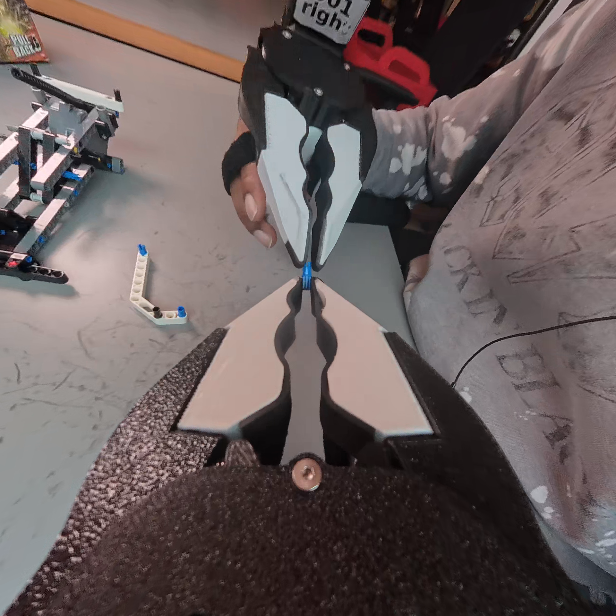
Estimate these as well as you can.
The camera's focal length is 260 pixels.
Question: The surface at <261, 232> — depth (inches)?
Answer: 7.2 inches

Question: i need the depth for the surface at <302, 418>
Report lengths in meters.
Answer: 0.186 meters

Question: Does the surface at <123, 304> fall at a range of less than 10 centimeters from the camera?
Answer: no

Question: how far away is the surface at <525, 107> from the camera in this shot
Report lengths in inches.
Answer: 10.2 inches

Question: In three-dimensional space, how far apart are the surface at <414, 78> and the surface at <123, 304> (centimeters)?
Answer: 105.9 centimeters

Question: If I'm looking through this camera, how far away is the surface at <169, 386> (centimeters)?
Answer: 7.4 centimeters

